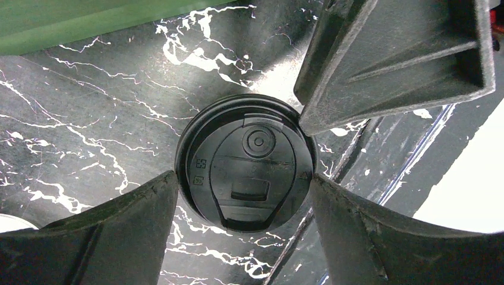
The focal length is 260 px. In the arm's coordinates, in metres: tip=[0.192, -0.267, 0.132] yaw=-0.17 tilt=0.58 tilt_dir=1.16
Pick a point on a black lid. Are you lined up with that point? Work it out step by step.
Black lid: at (245, 160)
Where the gripper would land: (243, 175)
Gap right in the image: about 0.000 m
Gap up in the image: about 0.012 m
Image right, in the arm's axes = (cos(yaw), sin(yaw)) = (cos(-0.17), sin(-0.17)) = (0.986, -0.169)
Image up, in the arm's axes = (-sin(yaw), cos(yaw)) = (0.169, 0.986)
Move = gap right * image right + gap up * image up = 0.000 * (0.986, -0.169) + 0.012 * (0.169, 0.986) = (0.002, 0.012) m
New position = tip + move = (0.192, -0.267) + (0.002, 0.012) = (0.194, -0.255) m
Distance to move = sqrt(0.002^2 + 0.012^2) = 0.012 m
Lined up (within 0.02 m)? 0.012 < 0.02, so yes
